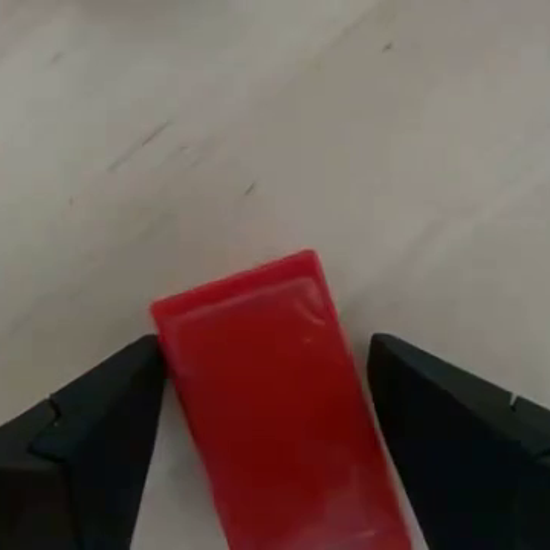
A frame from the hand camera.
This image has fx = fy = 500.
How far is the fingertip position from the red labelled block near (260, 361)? 19 mm
